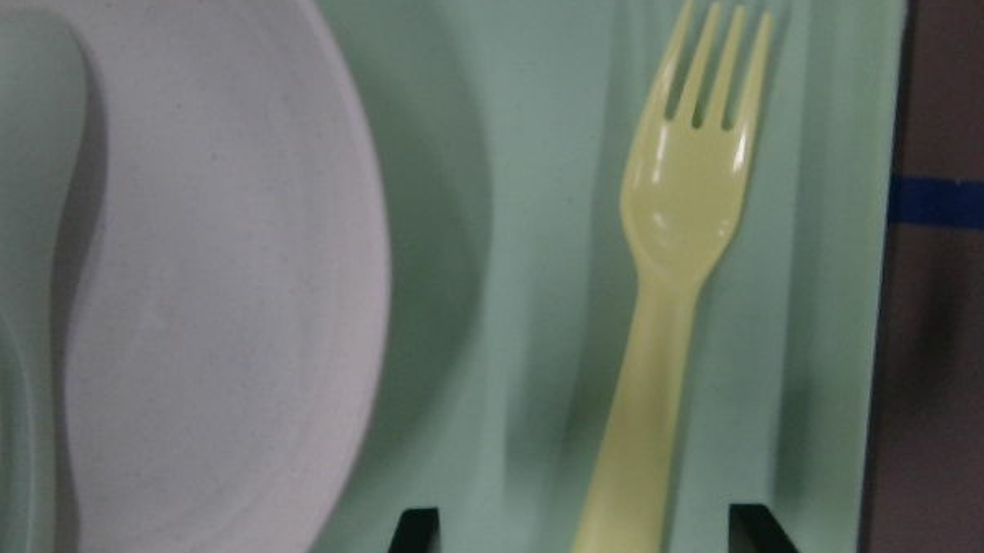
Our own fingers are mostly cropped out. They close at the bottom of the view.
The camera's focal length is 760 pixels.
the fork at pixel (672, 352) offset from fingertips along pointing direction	1.0 centimetres.
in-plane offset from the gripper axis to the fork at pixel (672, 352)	Right by 2.0 centimetres, up by 3.9 centimetres.
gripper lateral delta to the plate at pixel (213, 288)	Left by 8.6 centimetres.
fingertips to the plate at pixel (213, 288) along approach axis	2.2 centimetres.
